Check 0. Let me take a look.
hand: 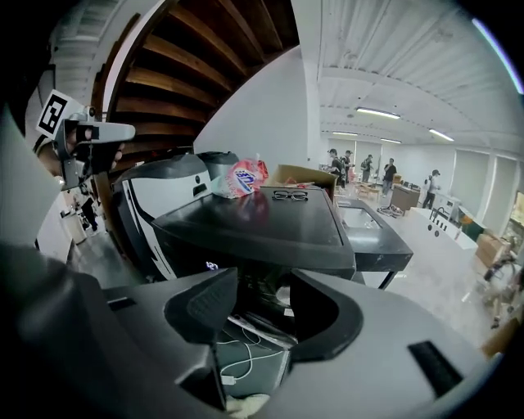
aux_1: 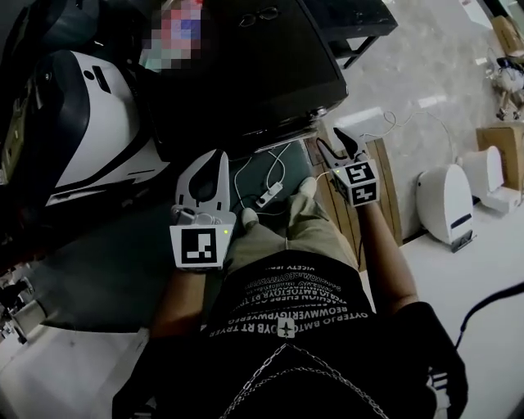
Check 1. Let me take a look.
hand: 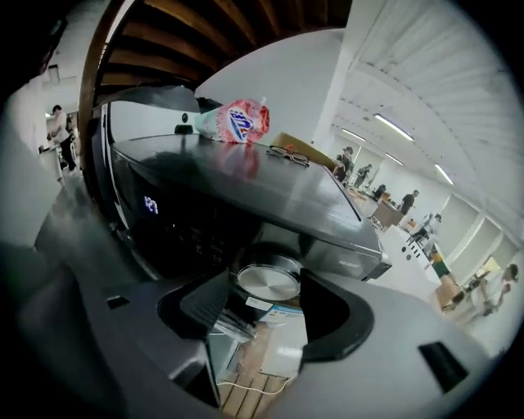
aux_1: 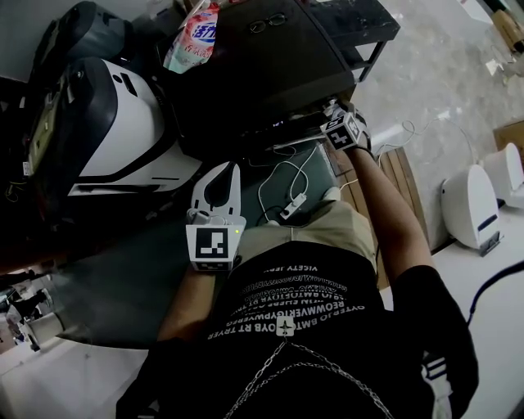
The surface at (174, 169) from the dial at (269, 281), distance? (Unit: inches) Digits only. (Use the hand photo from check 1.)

6.6

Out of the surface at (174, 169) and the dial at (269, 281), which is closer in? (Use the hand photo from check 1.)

dial at (269, 281)

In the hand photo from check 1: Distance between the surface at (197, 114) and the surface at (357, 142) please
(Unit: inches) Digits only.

243.9

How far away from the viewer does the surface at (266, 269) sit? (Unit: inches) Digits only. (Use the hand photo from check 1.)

3.9

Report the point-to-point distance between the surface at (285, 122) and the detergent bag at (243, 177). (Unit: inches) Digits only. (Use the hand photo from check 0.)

49.7

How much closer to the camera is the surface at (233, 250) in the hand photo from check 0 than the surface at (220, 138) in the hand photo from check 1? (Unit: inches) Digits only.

5.7

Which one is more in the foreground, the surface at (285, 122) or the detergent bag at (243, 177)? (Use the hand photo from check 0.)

detergent bag at (243, 177)

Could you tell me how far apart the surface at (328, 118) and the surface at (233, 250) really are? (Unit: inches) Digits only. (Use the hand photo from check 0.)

212.6

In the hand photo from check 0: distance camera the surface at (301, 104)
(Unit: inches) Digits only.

47.5

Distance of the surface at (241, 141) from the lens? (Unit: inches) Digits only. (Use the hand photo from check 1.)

17.2

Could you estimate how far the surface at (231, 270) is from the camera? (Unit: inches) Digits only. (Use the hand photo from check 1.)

5.6

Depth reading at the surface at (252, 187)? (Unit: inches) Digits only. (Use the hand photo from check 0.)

23.2

